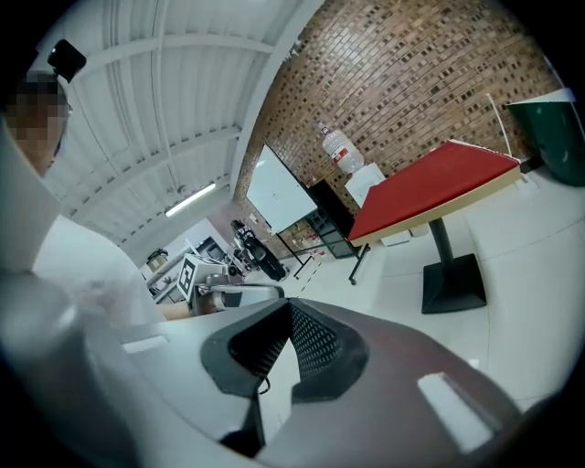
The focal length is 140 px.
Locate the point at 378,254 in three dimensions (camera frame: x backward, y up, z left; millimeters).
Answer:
(-1399, -269, -990)

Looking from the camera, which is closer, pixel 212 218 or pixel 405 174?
pixel 405 174

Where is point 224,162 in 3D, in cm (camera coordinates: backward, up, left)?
(-294.4, 164.9, 160.3)

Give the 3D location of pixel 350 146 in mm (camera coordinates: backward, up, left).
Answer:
(-1137, 798, -563)

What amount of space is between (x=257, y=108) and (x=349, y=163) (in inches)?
66.59

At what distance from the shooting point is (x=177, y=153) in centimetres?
156.2

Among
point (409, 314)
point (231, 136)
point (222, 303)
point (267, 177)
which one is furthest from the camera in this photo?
point (231, 136)

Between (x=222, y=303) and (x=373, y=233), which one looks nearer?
(x=222, y=303)

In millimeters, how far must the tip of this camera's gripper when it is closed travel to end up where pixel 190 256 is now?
200

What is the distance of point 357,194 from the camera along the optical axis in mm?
1263

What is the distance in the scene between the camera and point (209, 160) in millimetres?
2494

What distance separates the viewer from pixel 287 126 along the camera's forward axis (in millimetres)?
1631

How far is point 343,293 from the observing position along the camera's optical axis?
1.327 metres

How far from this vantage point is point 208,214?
11.312 feet

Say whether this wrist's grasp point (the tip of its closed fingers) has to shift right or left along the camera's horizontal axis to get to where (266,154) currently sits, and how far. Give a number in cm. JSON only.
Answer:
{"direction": "left", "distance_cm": 26.3}

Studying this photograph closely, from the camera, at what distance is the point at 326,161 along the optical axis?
1.638 metres

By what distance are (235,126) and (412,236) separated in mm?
3250

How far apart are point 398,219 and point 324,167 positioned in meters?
1.576

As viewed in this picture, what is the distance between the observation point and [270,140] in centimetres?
194.6

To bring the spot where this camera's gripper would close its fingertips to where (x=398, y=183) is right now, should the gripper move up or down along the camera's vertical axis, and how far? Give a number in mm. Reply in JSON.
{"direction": "up", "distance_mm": 288}

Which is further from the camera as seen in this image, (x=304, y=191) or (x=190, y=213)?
(x=190, y=213)

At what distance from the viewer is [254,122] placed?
1.879m

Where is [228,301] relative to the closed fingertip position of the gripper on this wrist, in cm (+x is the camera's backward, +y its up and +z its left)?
(-6.9, -4.8, 8.3)

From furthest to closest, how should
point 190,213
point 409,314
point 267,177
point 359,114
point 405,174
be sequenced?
point 190,213 → point 267,177 → point 359,114 → point 409,314 → point 405,174

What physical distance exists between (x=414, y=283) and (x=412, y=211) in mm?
868

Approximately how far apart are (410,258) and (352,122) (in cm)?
146.6

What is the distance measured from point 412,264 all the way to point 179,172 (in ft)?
11.916
